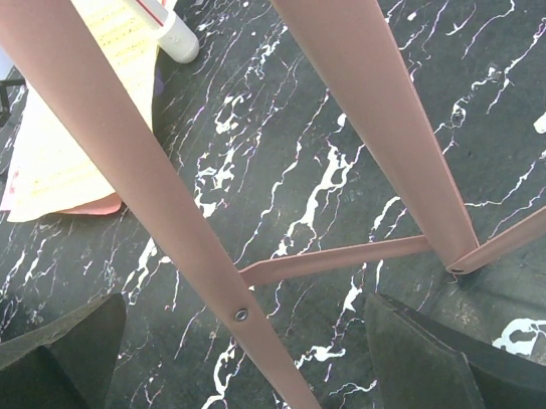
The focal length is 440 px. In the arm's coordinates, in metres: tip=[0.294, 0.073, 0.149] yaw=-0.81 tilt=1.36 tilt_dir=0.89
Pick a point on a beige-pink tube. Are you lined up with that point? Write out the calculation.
Beige-pink tube: pixel (39, 30)
Where the gripper would land if lowered straight down: (243, 301)
Gap right in the picture ≈ 0.010 m (measured parallel to the ground, though from here the point appears left of the landing spot)
Gap up in the picture ≈ 0.029 m
Picture right, in the arm's axes = (cos(yaw), sin(yaw)) = (cos(-0.81), sin(-0.81)) = (0.689, -0.724)
Picture up, in the arm's axes = (-sin(yaw), cos(yaw)) = (0.724, 0.689)
Move = gap right * picture right + gap up * picture up = 0.010 * (0.689, -0.724) + 0.029 * (0.724, 0.689) = (0.028, 0.013) m
Goal = tip + move = (0.294, 0.073) + (0.028, 0.013) = (0.322, 0.086) m
Distance to move = sqrt(0.028^2 + 0.013^2) = 0.031 m
Lined up (within 0.02 m)? 0.031 >= 0.02, so no
